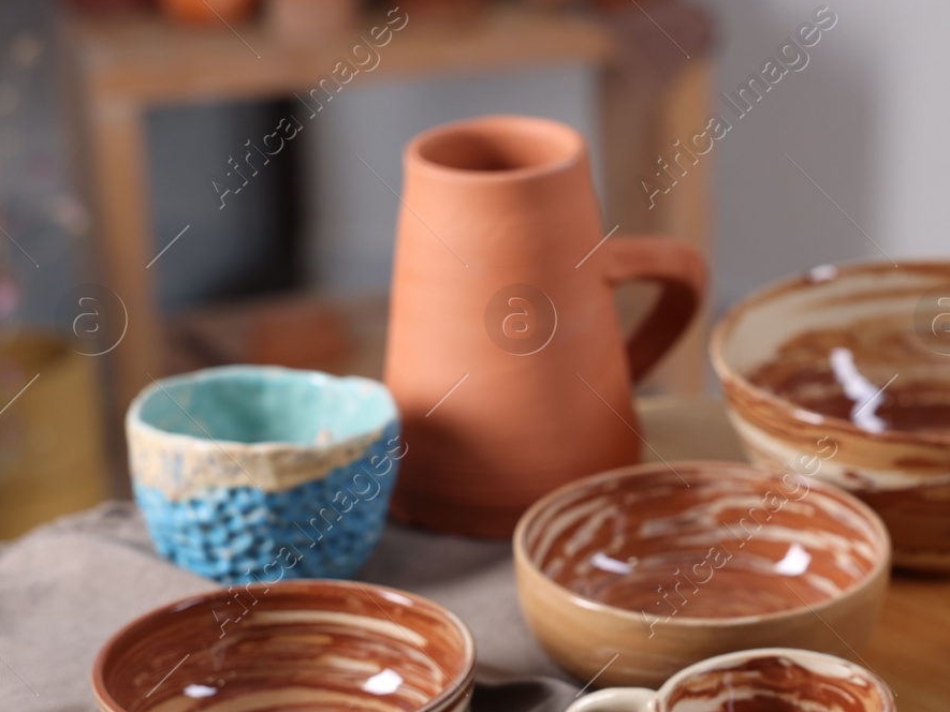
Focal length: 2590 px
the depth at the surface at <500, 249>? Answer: around 1.21 meters
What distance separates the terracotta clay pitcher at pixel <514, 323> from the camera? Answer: around 1.22 meters
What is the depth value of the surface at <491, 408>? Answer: around 1.23 meters
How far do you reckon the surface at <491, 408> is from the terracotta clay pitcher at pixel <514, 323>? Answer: around 0.04 meters
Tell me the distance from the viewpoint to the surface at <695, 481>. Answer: around 1.22 meters
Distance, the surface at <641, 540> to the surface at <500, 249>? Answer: around 0.15 meters
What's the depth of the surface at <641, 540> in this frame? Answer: around 1.21 meters
